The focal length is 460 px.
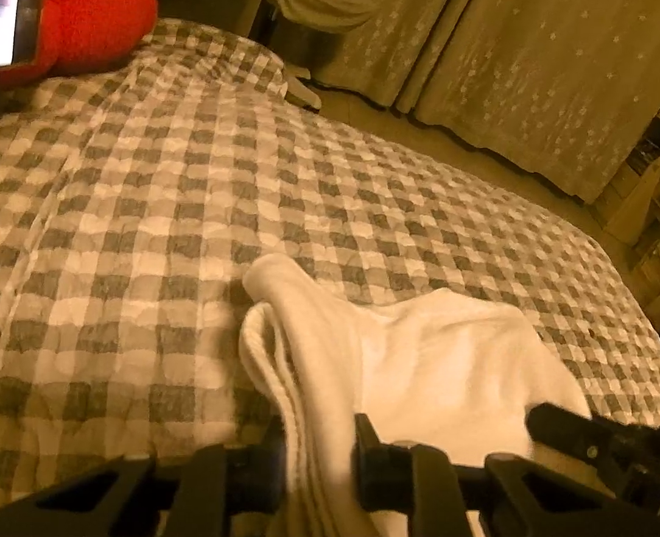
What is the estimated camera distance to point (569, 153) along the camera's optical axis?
1.958 metres

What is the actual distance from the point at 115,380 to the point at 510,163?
7.444ft

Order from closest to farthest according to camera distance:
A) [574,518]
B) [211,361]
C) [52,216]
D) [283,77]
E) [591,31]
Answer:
[574,518] < [211,361] < [52,216] < [283,77] < [591,31]

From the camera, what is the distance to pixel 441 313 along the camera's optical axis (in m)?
0.221

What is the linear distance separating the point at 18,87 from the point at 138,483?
0.387 m

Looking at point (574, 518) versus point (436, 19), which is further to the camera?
point (436, 19)

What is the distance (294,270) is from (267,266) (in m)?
0.011

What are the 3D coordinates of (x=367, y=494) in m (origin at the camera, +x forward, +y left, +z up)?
(0.097, -0.009, -0.052)

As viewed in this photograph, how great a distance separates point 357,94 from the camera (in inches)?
75.35

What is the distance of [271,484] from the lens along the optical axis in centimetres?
8.9

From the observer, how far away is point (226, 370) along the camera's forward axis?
0.185 m

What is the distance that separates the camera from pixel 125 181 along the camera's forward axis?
255 mm

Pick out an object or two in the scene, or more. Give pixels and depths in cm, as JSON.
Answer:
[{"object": "white garment", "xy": [444, 358], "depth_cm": 19.8}]

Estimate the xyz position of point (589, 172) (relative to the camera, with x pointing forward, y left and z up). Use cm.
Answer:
(201.8, -131.3, 52.0)

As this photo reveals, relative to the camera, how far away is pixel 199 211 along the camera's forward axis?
0.840 ft

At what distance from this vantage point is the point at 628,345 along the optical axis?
36.5 centimetres

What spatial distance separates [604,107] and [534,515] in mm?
2301

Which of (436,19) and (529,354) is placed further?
(436,19)
